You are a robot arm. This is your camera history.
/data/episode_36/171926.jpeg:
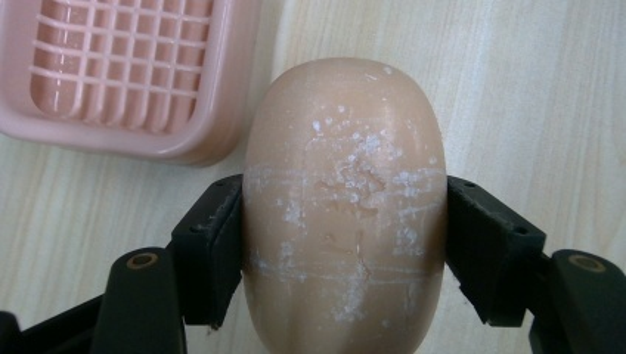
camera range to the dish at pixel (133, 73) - 12.4 centimetres
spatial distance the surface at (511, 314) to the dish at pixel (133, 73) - 14.4 centimetres
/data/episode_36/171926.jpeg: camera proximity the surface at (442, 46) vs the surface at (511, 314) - the surface at (511, 314)
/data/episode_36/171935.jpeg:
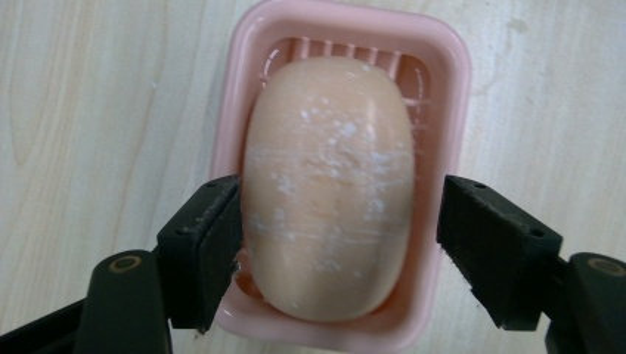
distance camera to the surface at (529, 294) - 6.7 centimetres
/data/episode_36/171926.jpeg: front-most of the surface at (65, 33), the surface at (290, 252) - the surface at (290, 252)
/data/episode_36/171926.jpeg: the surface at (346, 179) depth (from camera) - 7.4 centimetres
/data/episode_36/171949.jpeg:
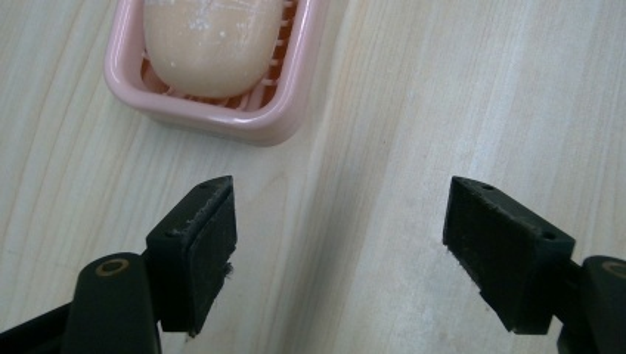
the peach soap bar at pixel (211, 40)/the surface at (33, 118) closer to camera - the peach soap bar at pixel (211, 40)
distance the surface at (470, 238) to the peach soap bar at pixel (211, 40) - 11.4 centimetres
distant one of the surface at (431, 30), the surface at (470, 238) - the surface at (431, 30)
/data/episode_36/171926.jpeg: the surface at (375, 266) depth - 7.4 centimetres
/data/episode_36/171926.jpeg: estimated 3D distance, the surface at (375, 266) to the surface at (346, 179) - 2.1 centimetres
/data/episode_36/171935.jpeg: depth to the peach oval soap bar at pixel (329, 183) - 9.9 centimetres
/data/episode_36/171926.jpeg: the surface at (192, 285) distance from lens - 6.8 centimetres
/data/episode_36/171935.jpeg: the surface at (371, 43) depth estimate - 11.7 centimetres
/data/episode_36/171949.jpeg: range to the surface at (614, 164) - 15.7 centimetres
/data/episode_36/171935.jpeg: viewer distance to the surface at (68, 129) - 14.4 centimetres
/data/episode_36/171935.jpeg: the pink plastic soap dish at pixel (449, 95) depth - 11.2 centimetres
